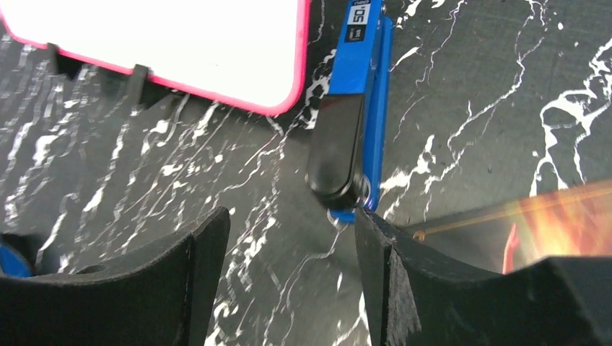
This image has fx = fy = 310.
1. How far is the whiteboard at pixel <219, 48> in front of your fingers, counting only the gripper's forward direction? Give it in centimeters. Just the number.
11.1
2. Is the flame-printed card at pixel <500, 237> less than 5.9 cm away from the gripper tips or not?
Nope
3. To grab the whiteboard at pixel <219, 48>, do I steer left or right?
left
